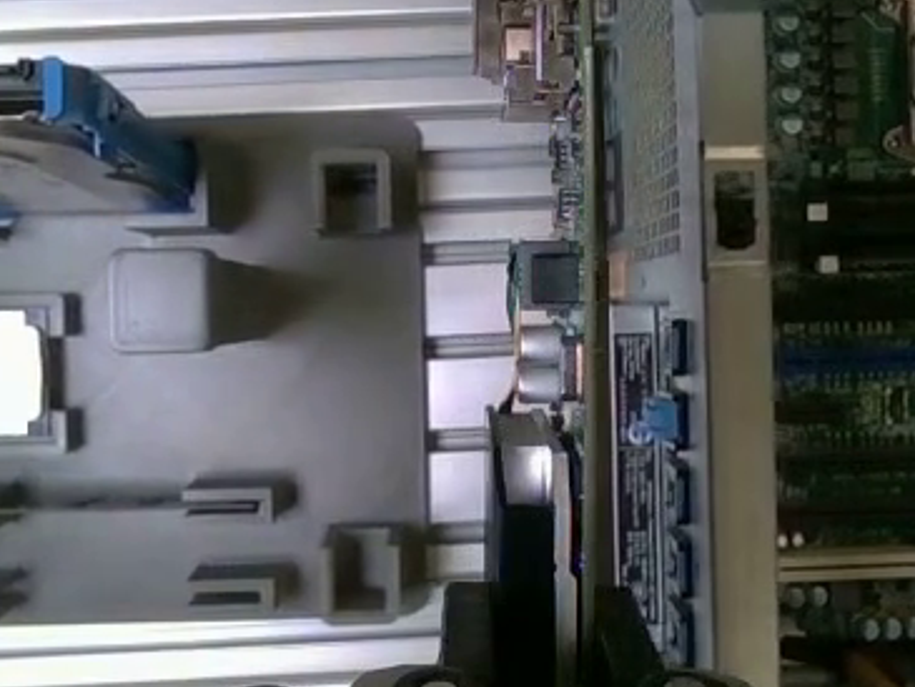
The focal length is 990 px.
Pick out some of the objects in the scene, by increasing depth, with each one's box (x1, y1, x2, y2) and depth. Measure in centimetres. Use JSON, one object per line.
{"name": "gray plastic block", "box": [311, 148, 394, 238], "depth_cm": 39.2}
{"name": "gray plastic block", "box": [125, 140, 248, 241], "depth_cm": 39.6}

